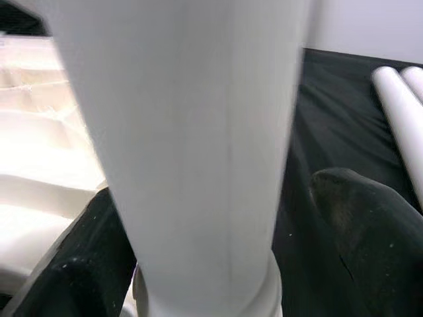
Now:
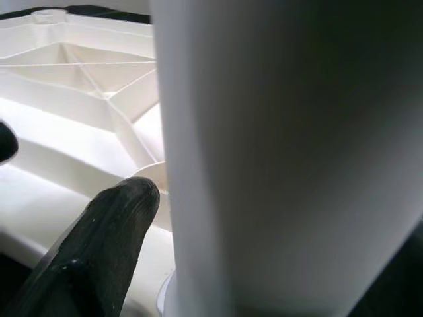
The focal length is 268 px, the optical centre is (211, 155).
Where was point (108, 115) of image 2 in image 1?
[65, 135]
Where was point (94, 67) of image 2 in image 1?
[43, 88]
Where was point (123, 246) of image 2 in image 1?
on the gripper
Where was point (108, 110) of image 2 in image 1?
[65, 130]
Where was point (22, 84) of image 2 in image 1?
out of view
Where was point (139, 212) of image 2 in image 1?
on the gripper
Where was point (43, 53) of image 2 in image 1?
out of view
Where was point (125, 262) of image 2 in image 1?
on the gripper
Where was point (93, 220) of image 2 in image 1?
on the gripper
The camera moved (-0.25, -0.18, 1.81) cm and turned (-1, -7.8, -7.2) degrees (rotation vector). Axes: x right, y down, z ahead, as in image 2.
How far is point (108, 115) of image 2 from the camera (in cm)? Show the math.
Match in image 1: (65, 135)
Lens distortion: small
Without the rotation = (65, 135) rotated by (1, 7.8, 7.2) degrees = (113, 117)
Disparity in x = 113 - 108 = 5 px, too small to triangulate
Depth: about 22.5 cm
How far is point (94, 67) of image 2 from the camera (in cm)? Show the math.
Match in image 1: (43, 88)
Lens distortion: small
Without the rotation = (43, 88) rotated by (1, 7.8, 7.2) degrees = (98, 71)
Disparity in x = 98 - 94 = 4 px, too small to triangulate
Depth: about 29.2 cm
